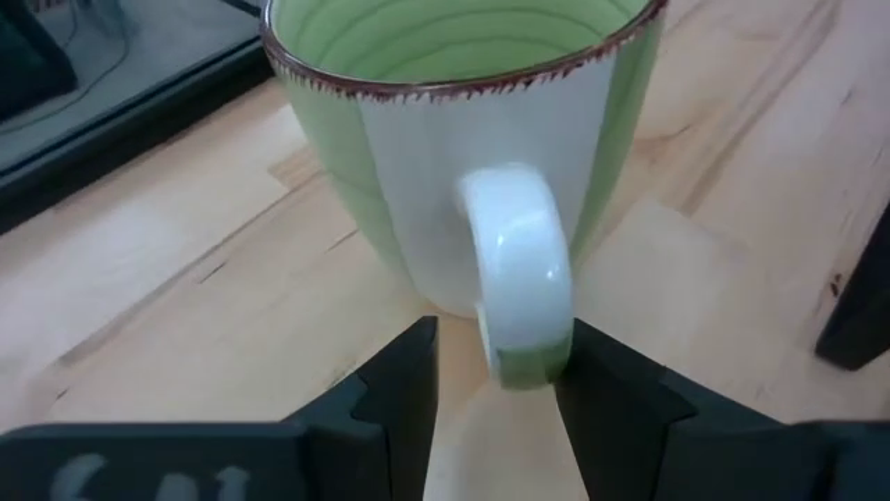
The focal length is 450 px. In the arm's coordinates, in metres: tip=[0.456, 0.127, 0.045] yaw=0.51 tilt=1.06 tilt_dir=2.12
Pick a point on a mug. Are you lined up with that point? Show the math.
Mug: pixel (406, 103)
Spot straight below the gripper: (491, 408)
Error right in the image ~ -0.013 m
Error up in the image ~ 0.012 m
Image right, in the arm's axes = (cos(yaw), sin(yaw)) = (cos(0.51), sin(0.51)) = (0.873, 0.488)
Image up, in the arm's axes = (-sin(yaw), cos(yaw)) = (-0.488, 0.873)
Move = error right * image right + error up * image up = -0.013 * (0.873, 0.488) + 0.012 * (-0.488, 0.873) = (-0.017, 0.004) m
Goal = tip + move = (0.456, 0.127) + (-0.017, 0.004) = (0.439, 0.131) m
Distance to move = sqrt((-0.017)**2 + 0.004**2) = 0.017 m
Lined up (within 0.02 m)? 0.017 < 0.02, so yes
